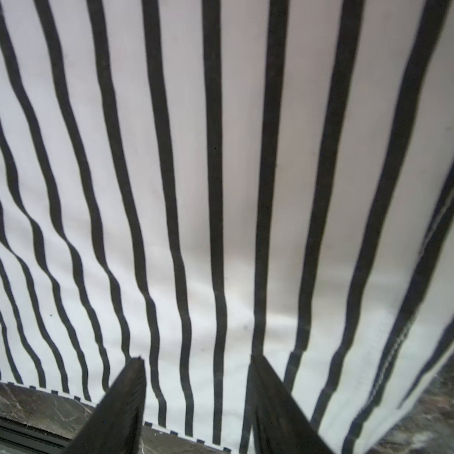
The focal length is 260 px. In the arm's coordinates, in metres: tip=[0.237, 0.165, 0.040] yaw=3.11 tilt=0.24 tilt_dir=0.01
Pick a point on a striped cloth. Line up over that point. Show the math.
Striped cloth: pixel (191, 185)
Spot straight below the gripper: (214, 305)
Error right in the picture: about -0.011 m
Error up in the picture: about 0.057 m
Picture right, in the arm's axes = (cos(yaw), sin(yaw)) = (cos(3.11), sin(3.11)) = (-1.000, 0.032)
Picture up, in the arm's axes = (-sin(yaw), cos(yaw)) = (-0.032, -1.000)
Move = error right * picture right + error up * picture up = -0.011 * (-1.000, 0.032) + 0.057 * (-0.032, -1.000) = (0.009, -0.057) m
Goal = tip + move = (0.237, 0.165) + (0.009, -0.057) = (0.246, 0.108) m
Distance to move = sqrt(0.009^2 + (-0.057)^2) = 0.058 m
Lined up already (within 0.02 m)? 0.058 >= 0.02, so no
